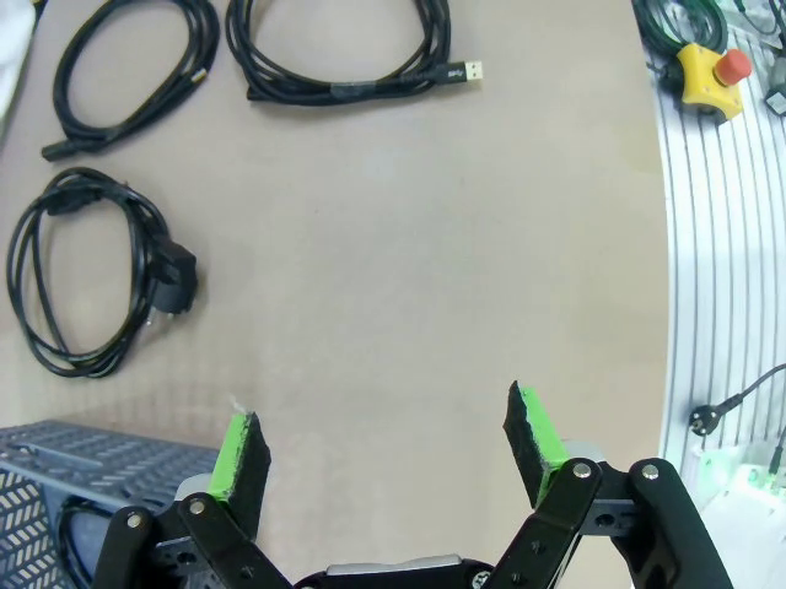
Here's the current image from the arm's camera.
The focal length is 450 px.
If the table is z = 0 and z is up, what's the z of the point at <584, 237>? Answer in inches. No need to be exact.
0 in

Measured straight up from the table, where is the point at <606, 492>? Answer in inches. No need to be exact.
8 in

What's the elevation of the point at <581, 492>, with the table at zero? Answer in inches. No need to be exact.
8 in

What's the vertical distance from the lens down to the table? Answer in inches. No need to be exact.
11 in

